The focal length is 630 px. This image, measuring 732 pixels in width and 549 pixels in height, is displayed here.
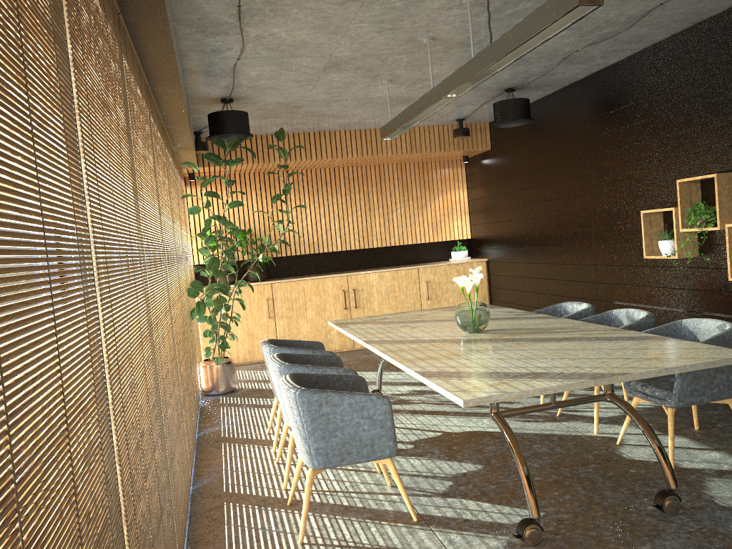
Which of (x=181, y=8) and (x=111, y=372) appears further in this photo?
(x=181, y=8)

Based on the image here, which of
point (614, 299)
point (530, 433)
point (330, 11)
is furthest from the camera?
point (614, 299)

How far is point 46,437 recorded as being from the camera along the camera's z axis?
1.25 meters

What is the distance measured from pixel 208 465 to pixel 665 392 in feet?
12.0

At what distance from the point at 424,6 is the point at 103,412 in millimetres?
4009

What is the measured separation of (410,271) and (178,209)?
4.47 m

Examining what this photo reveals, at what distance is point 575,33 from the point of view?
5846mm

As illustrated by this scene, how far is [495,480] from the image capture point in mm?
4493

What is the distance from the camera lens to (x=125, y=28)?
3502mm

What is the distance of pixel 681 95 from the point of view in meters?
6.13

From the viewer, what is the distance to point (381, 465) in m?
4.47

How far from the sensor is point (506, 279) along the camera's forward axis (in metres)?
10.3

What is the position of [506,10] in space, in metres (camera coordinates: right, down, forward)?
(1.12, -2.10, 5.04)

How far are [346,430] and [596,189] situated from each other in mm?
5158

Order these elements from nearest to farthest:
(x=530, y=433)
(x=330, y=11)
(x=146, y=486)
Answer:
(x=146, y=486) < (x=330, y=11) < (x=530, y=433)

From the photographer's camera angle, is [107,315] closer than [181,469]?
Yes

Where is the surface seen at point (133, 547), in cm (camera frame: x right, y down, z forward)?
(-77, 91, 210)

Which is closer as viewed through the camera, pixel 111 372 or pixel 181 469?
pixel 111 372

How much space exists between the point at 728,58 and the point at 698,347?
3053 mm

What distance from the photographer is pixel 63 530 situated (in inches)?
51.2

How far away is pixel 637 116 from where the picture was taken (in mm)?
6775

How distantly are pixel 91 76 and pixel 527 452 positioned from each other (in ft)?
13.5

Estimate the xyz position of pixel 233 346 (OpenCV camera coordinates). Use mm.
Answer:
(-2086, 1130, 9972)
